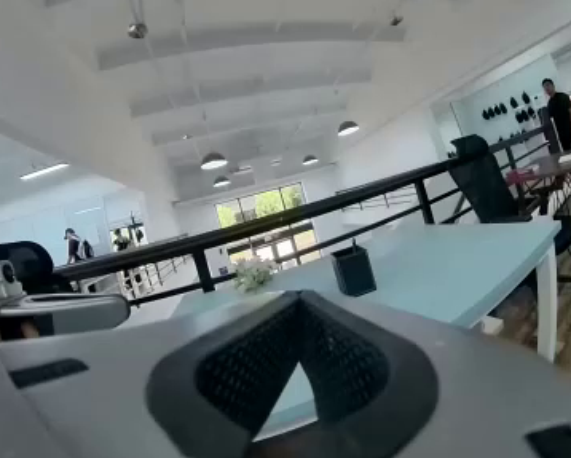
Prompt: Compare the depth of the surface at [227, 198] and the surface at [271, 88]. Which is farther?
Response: The surface at [227, 198].

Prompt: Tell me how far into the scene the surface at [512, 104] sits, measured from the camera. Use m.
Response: 3.48 metres.

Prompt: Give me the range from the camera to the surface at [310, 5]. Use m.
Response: 2.64 metres.

